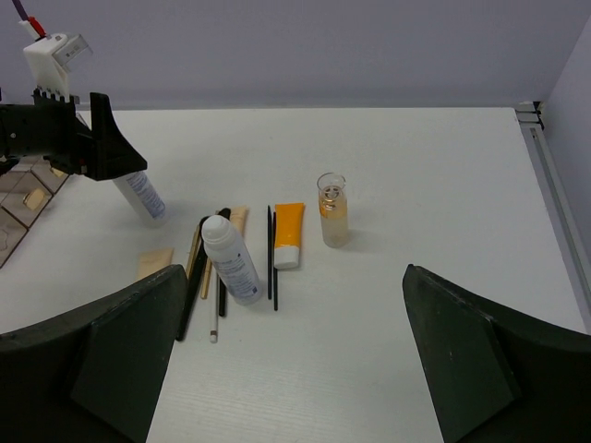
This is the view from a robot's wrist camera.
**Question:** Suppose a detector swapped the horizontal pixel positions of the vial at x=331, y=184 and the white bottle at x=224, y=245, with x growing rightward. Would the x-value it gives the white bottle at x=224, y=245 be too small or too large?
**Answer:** Too large

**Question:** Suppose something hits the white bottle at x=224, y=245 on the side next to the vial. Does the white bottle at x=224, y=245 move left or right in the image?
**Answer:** Left

